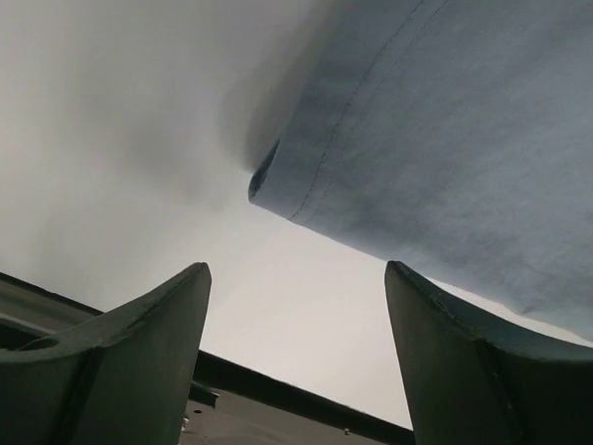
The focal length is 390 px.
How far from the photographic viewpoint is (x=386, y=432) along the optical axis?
0.37 meters

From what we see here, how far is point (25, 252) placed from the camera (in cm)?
18.9

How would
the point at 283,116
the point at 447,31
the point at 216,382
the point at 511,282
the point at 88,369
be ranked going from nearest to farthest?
the point at 88,369, the point at 447,31, the point at 283,116, the point at 511,282, the point at 216,382

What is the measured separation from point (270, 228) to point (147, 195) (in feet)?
0.18

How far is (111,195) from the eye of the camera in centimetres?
16.7

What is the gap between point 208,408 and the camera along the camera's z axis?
306mm

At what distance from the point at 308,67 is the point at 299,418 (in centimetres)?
29.5

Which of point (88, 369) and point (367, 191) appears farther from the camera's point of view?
point (367, 191)

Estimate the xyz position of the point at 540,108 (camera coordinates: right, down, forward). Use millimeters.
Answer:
(87, -41, 138)

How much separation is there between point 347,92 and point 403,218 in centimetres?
6.5

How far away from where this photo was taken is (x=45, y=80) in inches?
5.20

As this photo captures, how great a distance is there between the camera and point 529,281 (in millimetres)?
203

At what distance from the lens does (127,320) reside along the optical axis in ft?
0.29

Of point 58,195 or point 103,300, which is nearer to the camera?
point 58,195

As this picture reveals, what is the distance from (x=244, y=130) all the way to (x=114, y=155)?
5.3 cm

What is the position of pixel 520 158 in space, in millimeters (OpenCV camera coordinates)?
(88, -25, 151)

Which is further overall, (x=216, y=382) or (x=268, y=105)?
(x=216, y=382)

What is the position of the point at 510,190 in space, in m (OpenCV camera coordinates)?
(0.089, -0.014, 0.162)

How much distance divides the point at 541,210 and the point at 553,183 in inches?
0.58

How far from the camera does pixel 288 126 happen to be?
0.14 meters

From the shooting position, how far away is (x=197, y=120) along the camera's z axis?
0.469ft

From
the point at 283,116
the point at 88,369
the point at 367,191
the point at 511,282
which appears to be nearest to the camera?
the point at 88,369

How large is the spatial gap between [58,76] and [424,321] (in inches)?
5.53
